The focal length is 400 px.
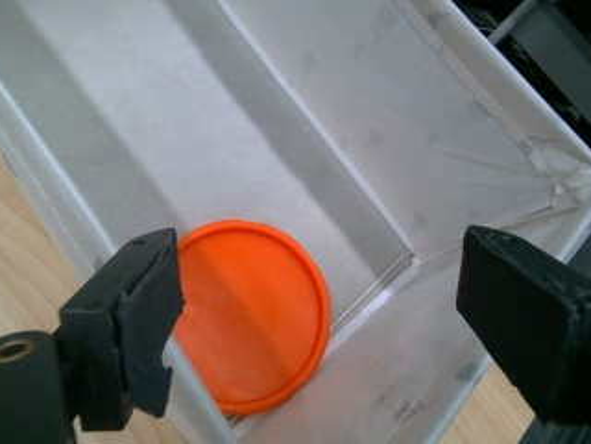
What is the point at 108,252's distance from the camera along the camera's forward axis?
5.27 inches

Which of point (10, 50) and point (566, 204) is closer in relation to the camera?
point (566, 204)

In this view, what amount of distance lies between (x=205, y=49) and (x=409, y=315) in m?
0.33

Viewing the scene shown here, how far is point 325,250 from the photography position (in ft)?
1.25

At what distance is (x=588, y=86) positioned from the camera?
4.461 feet

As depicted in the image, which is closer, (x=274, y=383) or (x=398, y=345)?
(x=398, y=345)

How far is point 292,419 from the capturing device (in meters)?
0.27

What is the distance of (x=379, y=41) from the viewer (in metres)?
0.33

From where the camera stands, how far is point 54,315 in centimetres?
28.9

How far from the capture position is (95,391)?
6.5cm

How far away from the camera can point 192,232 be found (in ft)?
1.09

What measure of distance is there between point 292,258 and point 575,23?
1550 millimetres

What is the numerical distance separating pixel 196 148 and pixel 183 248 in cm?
10.1

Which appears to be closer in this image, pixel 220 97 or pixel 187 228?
pixel 187 228

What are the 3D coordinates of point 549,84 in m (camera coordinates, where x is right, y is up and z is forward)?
(1.054, 0.572, 1.675)

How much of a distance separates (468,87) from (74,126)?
1.055ft

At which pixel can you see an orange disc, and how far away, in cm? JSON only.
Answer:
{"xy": [252, 313], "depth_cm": 32.8}

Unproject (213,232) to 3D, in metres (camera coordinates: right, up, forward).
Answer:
(-0.069, -0.008, 0.334)
